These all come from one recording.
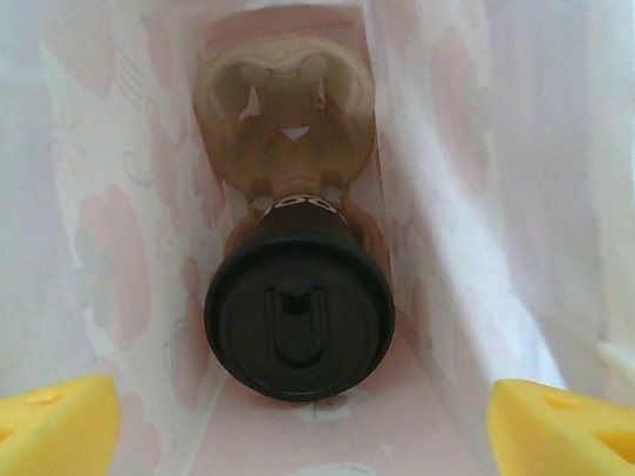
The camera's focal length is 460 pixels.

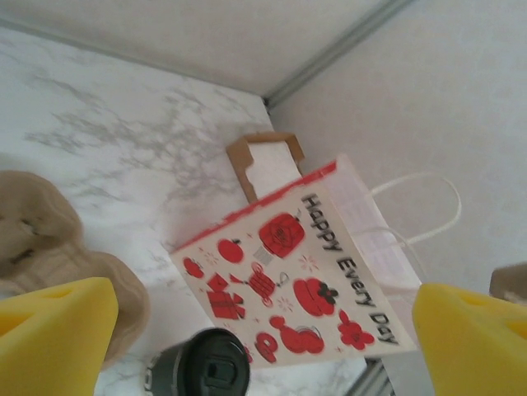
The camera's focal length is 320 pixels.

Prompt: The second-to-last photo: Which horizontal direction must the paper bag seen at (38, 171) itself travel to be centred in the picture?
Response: Right

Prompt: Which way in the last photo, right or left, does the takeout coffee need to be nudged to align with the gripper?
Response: Right

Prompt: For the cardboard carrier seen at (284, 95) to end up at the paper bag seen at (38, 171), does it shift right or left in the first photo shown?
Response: Left

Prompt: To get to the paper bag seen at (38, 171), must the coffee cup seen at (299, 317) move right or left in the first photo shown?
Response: Left

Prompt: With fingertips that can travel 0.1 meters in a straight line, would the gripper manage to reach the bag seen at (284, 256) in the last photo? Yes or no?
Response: No

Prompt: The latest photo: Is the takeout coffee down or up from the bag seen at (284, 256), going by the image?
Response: Down

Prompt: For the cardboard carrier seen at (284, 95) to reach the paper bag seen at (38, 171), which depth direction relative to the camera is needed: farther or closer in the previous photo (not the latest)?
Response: Closer

